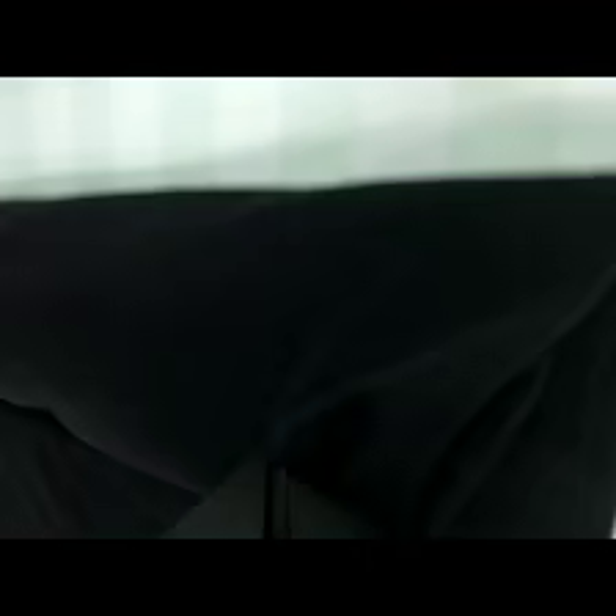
Query: Taking the surface at (521, 141) as the reference, how far behind it is the surface at (298, 108) in depth? Roughly is fine. Write numbers in words.
Result: five centimetres
Query: Can you tell if the surface at (240, 510) is closer to the camera than the surface at (358, 155)?
Result: yes
Query: What distance is the surface at (515, 149) from the camera at? Roughly is fine. Write numbers in words.
Result: twenty-two centimetres
Query: So how far away from us is the surface at (493, 103) in this picture? Roughly is fine. Write numbers in words.
Result: twenty-two centimetres
Query: In this picture, how far from the camera is the surface at (268, 477)? Roughly is fine. Write numbers in words.
Result: seventeen centimetres
Query: how far apart the surface at (521, 141) and the surface at (240, 510)
Roughly is fine. Write numbers in words.
Result: sixteen centimetres
Query: Kindly provide the distance between the surface at (358, 155) and the surface at (298, 108). Roughly is fine. Write numbers in words.
Result: four centimetres
Query: Estimate, in the real 3D scene, the distance from the surface at (268, 477) to the surface at (515, 149). Roughly is fine. Write numbers in words.
Result: fourteen centimetres
